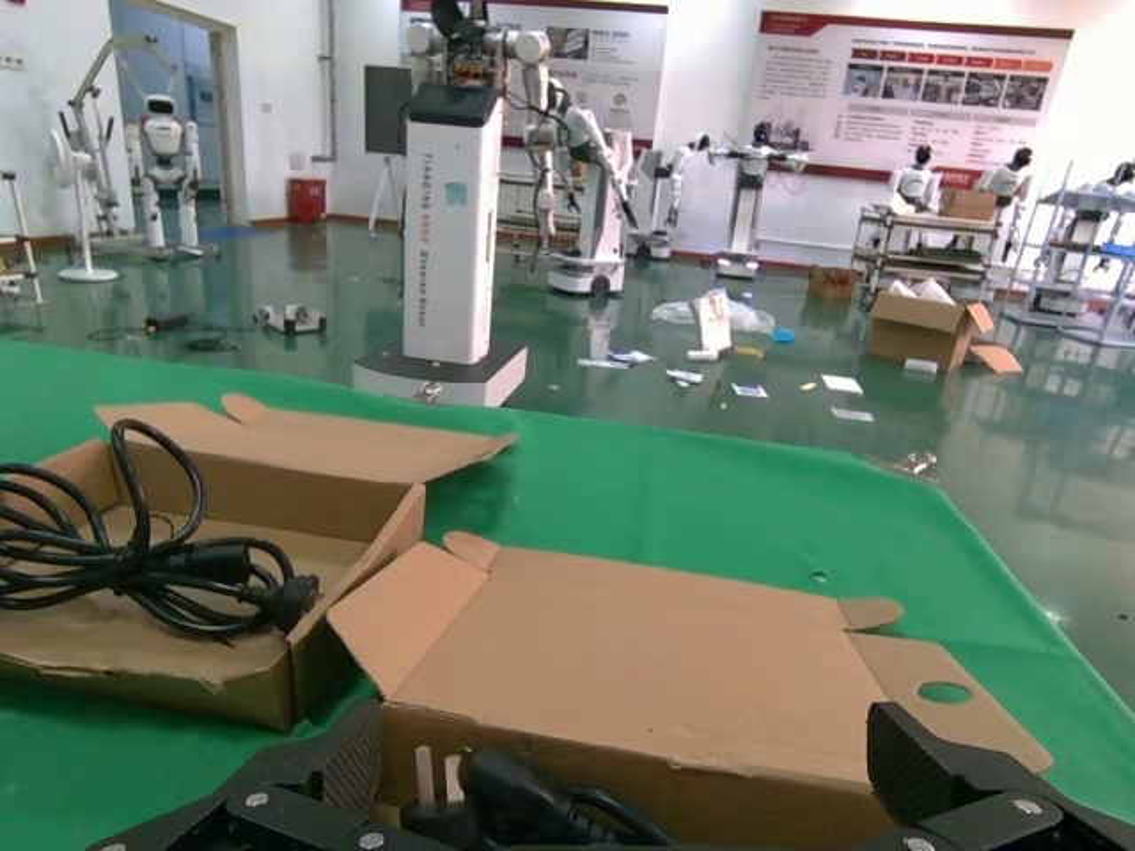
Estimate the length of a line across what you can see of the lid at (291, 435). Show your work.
Actual size ≈ 30.3 cm
Edge pixels: (100, 407), (472, 462)
Size in the image = √((472 − 100)² + (462 − 407)²) = 376 px
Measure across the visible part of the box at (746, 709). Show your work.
Actual size ≈ 32.6 cm
Edge pixels: (359, 660), (1039, 747)
Size in the image = √((1039 − 359)² + (747 − 660)²) = 686 px
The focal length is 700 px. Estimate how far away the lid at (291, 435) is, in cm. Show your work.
Distance = focal length × actual size ÷ size in the image = 700 × 30.3 ÷ 376 = 56.4 cm
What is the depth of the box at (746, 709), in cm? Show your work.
Distance = focal length × actual size ÷ size in the image = 700 × 32.6 ÷ 686 = 33.3 cm
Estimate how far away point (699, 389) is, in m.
3.57
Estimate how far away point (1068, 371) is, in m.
4.62
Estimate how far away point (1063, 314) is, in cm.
566.6
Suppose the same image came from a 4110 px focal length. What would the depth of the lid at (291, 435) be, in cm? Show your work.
Distance = focal length × actual size ÷ size in the image = 4110 × 30.3 ÷ 376 = 331.2 cm
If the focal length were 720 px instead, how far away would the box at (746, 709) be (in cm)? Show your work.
Distance = focal length × actual size ÷ size in the image = 720 × 32.6 ÷ 686 = 34.2 cm
